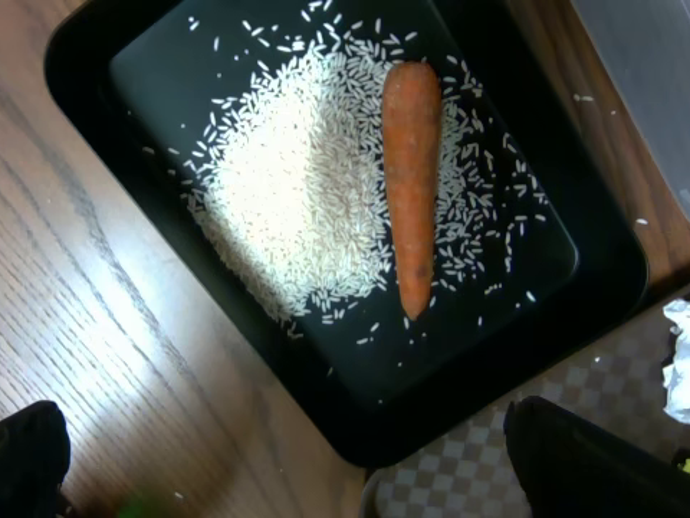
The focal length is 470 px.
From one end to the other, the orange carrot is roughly 135mm.
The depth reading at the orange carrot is 216mm.
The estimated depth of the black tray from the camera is 238mm.
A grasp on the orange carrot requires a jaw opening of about 24mm.
